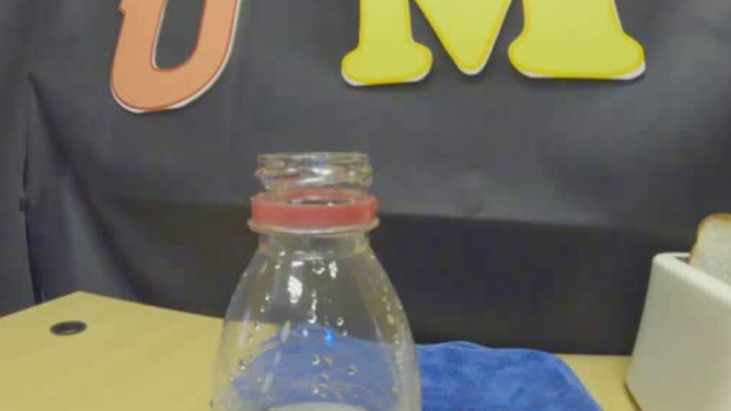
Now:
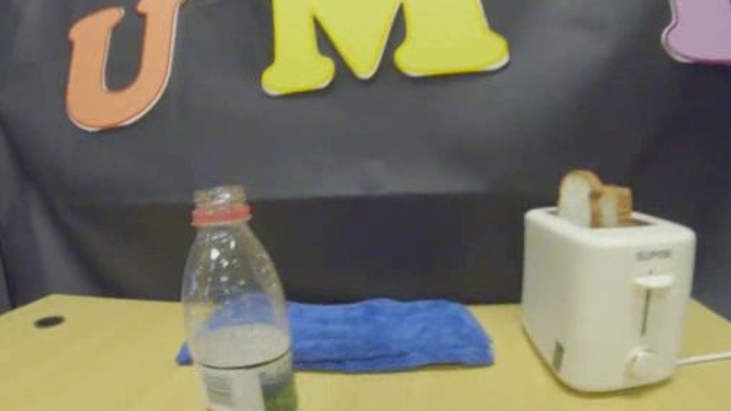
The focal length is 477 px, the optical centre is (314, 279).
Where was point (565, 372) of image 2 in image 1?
out of view
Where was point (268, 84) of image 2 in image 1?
[349, 72]
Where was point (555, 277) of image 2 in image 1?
[698, 346]
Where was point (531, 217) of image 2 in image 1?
[663, 265]
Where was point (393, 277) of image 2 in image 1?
[480, 314]
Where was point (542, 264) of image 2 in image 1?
[676, 325]
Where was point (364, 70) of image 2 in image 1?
[469, 64]
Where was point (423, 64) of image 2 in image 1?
[542, 64]
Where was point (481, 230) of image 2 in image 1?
[595, 272]
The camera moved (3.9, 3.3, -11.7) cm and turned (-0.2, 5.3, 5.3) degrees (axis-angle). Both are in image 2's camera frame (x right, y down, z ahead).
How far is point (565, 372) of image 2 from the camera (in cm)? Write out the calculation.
Same point in image 1: out of view, so can't triangulate
Depth by eye ≈ 38.7 cm
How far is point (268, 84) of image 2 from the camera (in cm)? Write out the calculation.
Same point in image 1: (349, 72)
Lens distortion: too large to triangulate
Depth by eye ≈ 67.5 cm
